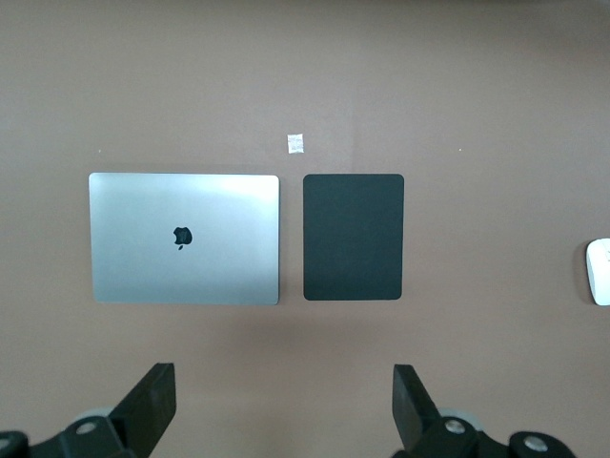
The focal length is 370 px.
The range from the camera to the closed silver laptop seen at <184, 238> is 59 cm.
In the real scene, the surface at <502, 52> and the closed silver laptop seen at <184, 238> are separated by 58 cm, point to point.
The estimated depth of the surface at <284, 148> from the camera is 59 cm.
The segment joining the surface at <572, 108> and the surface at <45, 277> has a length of 90 cm.
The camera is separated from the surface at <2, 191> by 59 cm.
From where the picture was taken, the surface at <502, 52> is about 58 cm away.
